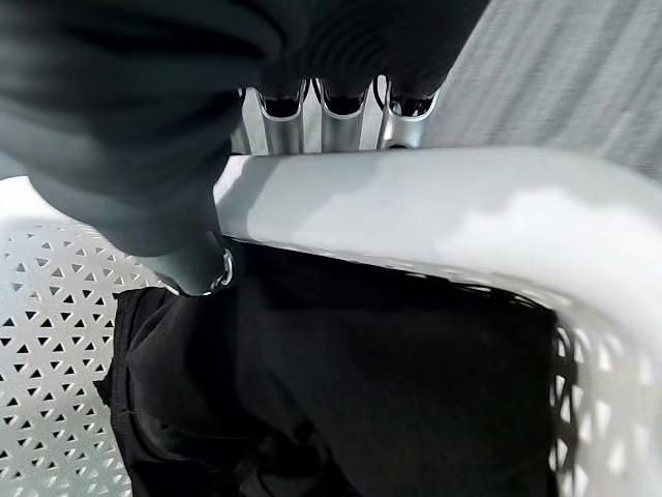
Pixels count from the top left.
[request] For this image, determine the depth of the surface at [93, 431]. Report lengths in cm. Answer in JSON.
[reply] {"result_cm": 21.9}
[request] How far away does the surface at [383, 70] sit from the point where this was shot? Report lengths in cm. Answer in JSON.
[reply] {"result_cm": 7.2}
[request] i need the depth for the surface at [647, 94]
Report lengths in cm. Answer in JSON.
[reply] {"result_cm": 48.5}
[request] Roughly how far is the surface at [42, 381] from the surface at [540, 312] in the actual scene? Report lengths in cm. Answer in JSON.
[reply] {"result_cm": 26.1}
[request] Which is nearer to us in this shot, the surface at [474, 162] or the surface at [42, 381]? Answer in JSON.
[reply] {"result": "surface at [474, 162]"}
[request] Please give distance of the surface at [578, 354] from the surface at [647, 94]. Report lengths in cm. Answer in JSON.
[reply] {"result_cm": 65.4}
